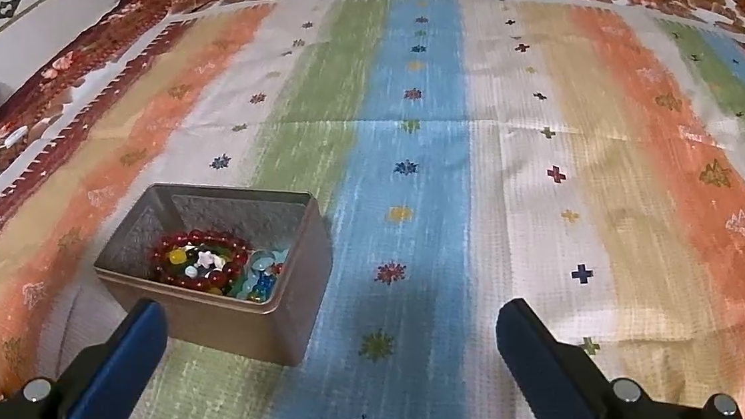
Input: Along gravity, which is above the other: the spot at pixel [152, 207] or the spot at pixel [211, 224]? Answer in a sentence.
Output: It's the spot at pixel [152, 207].
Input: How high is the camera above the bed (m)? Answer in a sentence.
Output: The camera is at 0.25 m.
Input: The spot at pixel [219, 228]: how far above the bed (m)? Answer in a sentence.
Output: Its height is 0.02 m.
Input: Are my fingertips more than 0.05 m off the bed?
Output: yes
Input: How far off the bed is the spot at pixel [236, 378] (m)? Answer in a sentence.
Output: Its height is 0.00 m.
